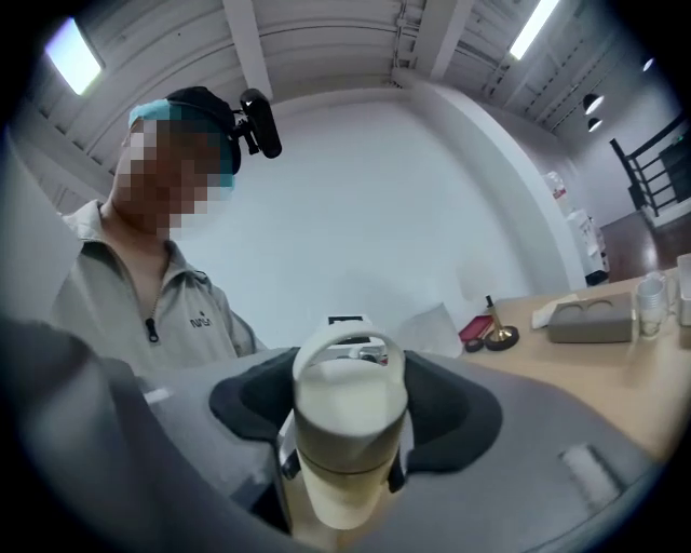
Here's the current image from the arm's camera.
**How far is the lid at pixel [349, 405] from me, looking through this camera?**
2.7 in

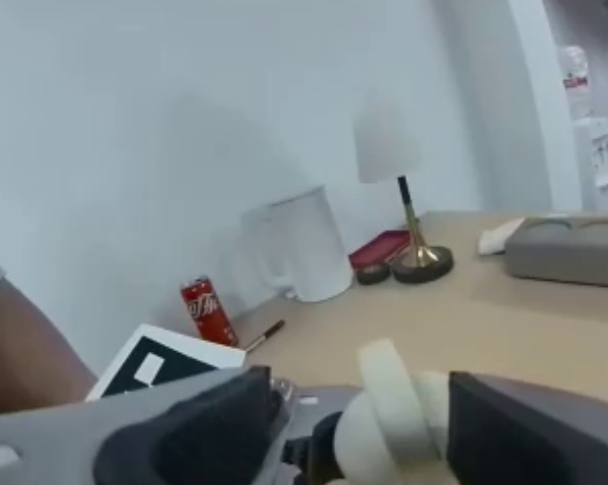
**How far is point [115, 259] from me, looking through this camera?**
22.5 in

